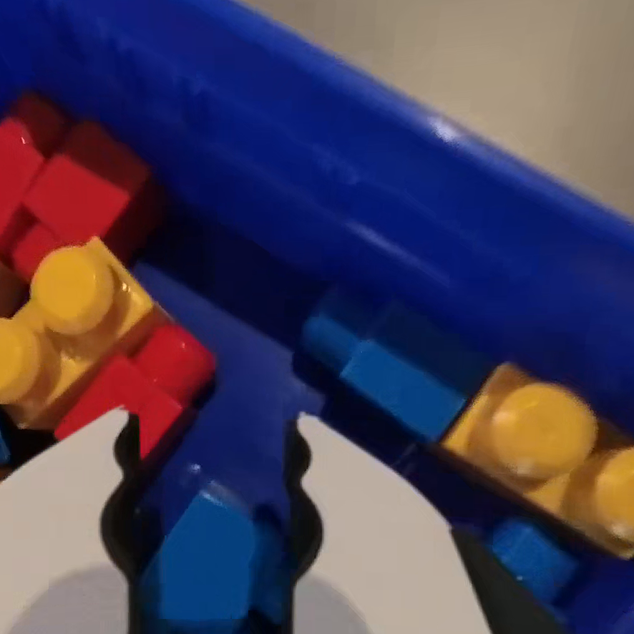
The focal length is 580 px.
How far off is the blue bin near (197,111) from the blue block near (205,564)? No need to be exact.
Answer:
approximately 14 cm
How much distance separates the camera from the blue block near (205,564)? No need to be exact.
Answer:
approximately 18 cm
How far is the yellow two-stud block near (64,327) from me, looking through this camera? No need to be exact.
Answer:
approximately 17 cm
What's the 3D distance the surface at (191,629) to the yellow two-stud block near (64,327)? No need to be exact.
Answer:
approximately 11 cm
Depth reading at the surface at (484,167)? No need to be exact.
Answer:
approximately 14 cm
depth of the surface at (597,223)
No need to be exact.
Answer:
approximately 13 cm
